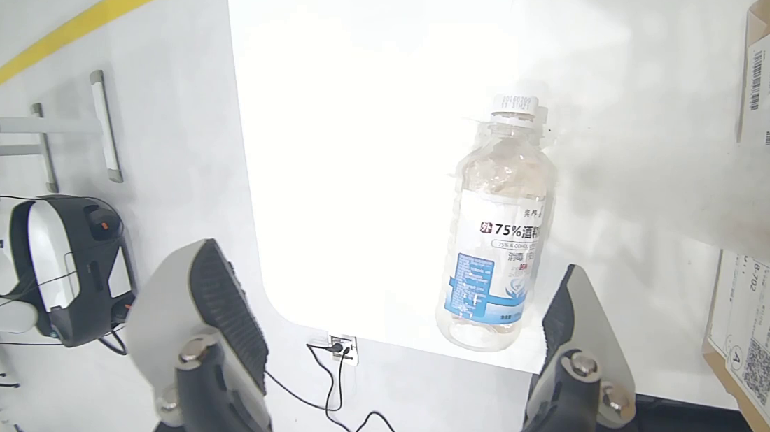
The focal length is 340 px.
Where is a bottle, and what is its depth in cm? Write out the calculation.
Pixel: (495, 234)
Opposite edges: (481, 351), (519, 96)
Size in pixels = √((519 - 481)² + (351 - 96)²) = 258 px
True size ≈ 17.7 cm
Depth = focal length × true size / size in pixels = 340 × 17.7 / 258 = 23.3 cm
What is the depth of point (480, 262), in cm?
22.6
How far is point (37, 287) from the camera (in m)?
1.347
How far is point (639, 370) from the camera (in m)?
0.259
